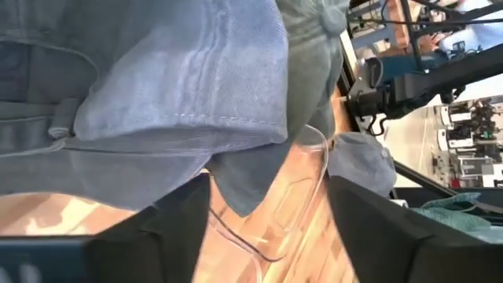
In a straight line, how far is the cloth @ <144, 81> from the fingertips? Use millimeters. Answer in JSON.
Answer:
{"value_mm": 67}
